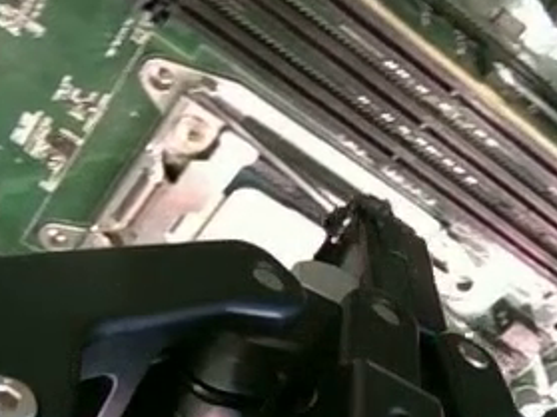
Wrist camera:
<question>Depth of the spot at (202, 252) from the viewer?
A: 43 mm
B: 116 mm
C: 190 mm
D: 70 mm</question>
<answer>B</answer>
<question>Given the spot at (348, 342) and the spot at (320, 22), return the one farther from the camera.
A: the spot at (348, 342)
B: the spot at (320, 22)</question>
<answer>B</answer>
<question>Estimate how far from the lens the spot at (138, 80) is.
A: 190 mm
B: 121 mm</question>
<answer>A</answer>
